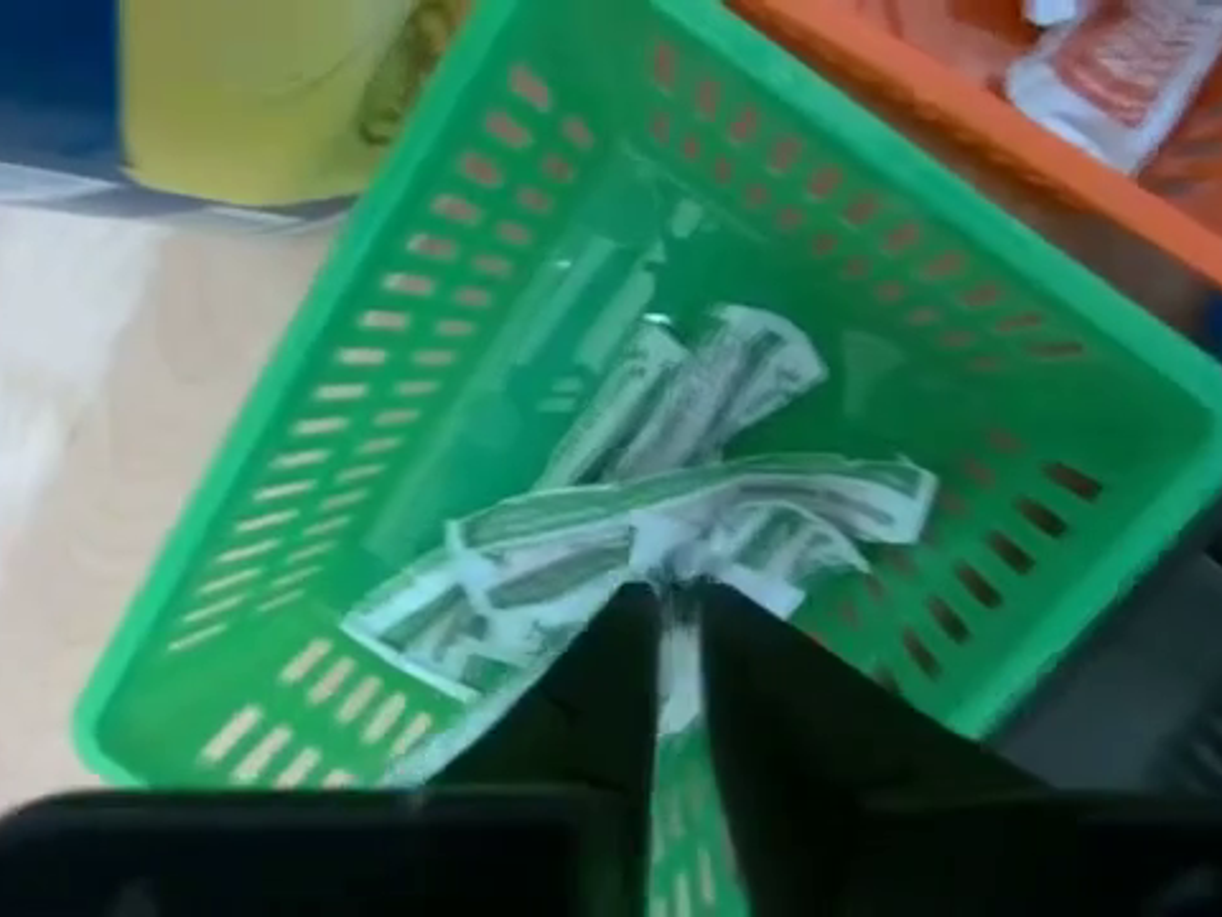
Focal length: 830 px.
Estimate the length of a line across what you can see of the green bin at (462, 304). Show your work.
True size: about 11.5 cm
Edge pixels: (293, 321), (993, 727)
Apparent size = sqrt((993 - 293)^2 + (727 - 321)^2) = 809 px
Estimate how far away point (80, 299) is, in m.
0.18
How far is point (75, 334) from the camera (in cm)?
18.1
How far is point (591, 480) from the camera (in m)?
0.16
